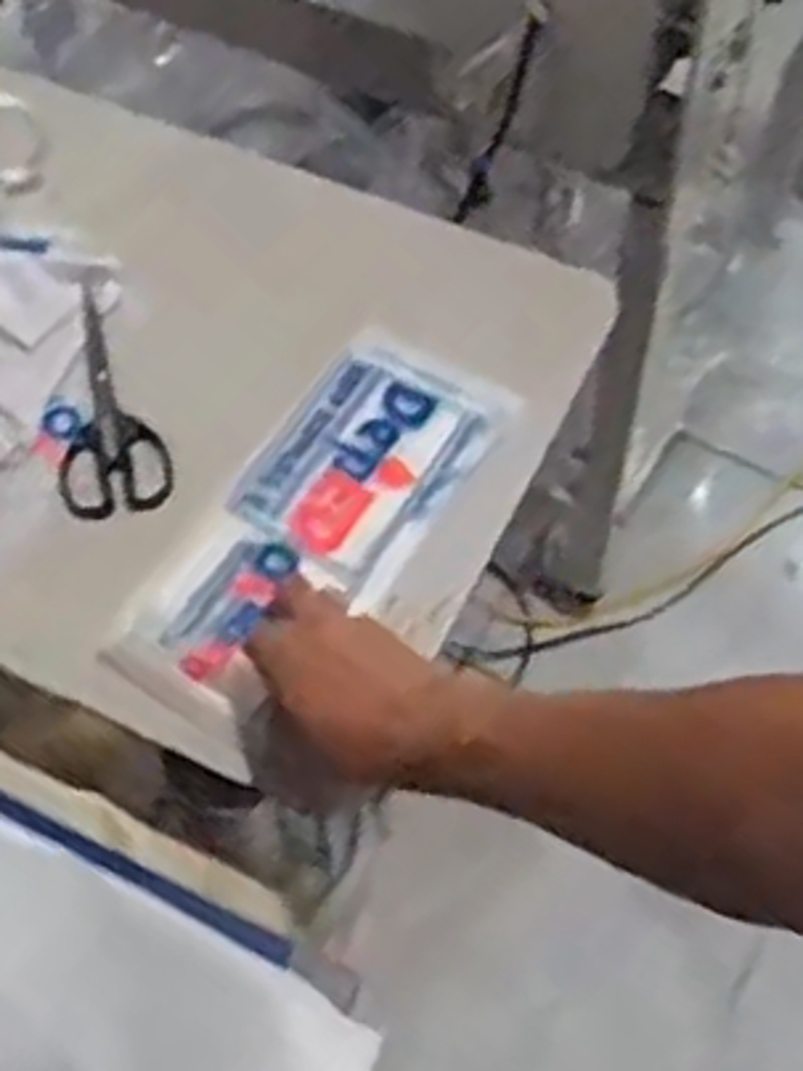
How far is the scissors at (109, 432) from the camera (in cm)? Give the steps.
Edge pixels: (94, 283), (66, 510)
True span parallel to the image plane ≈ 14.0 cm
Span in the image = √((94 - 66)² + (510 - 283)²) = 229 px
Focal length ≈ 1560 px
Depth = focal length × true span / span in the image = 1560 × 14.0 / 229 = 95.4 cm
